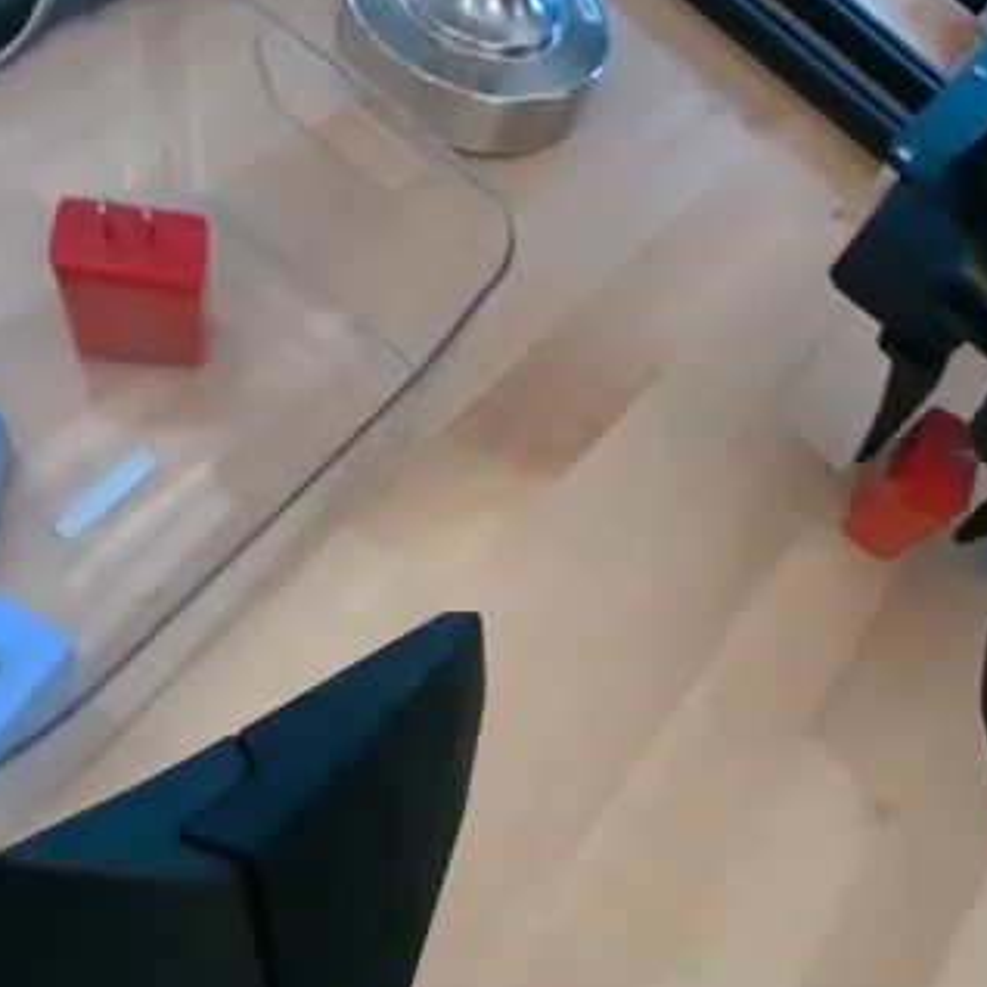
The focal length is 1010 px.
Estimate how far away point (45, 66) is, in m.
0.41
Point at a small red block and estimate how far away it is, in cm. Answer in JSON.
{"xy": [914, 491], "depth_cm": 41.2}
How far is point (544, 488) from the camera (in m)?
0.41
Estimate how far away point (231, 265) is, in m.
0.40
